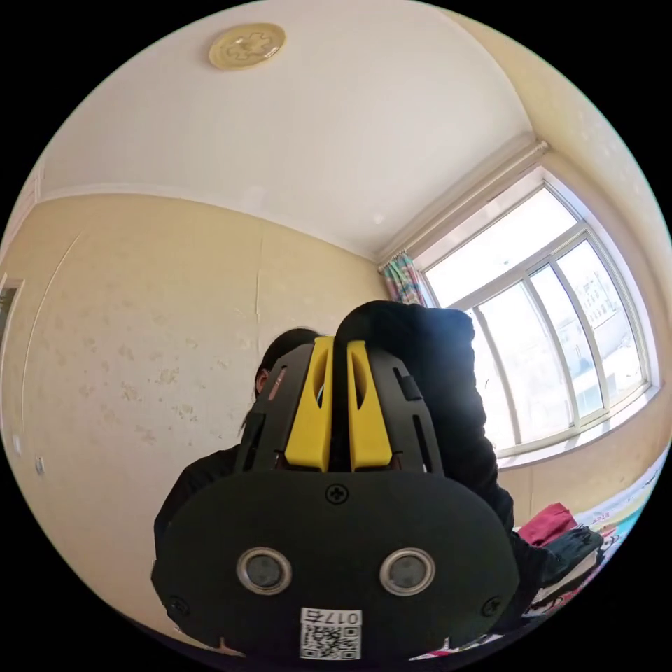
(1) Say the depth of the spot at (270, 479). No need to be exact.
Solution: 5 centimetres
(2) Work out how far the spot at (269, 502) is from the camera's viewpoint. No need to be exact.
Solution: 4 centimetres
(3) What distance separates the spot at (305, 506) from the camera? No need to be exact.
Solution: 4 centimetres
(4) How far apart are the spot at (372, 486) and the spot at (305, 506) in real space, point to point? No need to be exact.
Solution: 2 centimetres
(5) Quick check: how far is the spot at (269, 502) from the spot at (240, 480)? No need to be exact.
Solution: 1 centimetre
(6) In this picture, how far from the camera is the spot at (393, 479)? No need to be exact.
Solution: 5 centimetres
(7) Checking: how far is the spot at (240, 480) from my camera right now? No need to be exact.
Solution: 5 centimetres
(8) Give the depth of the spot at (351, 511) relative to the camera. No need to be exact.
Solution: 4 centimetres
